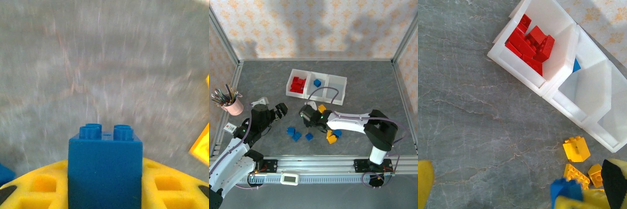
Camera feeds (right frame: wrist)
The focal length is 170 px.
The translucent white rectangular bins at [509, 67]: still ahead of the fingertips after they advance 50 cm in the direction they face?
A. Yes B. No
B.
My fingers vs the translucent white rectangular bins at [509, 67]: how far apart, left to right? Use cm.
1.2 cm left
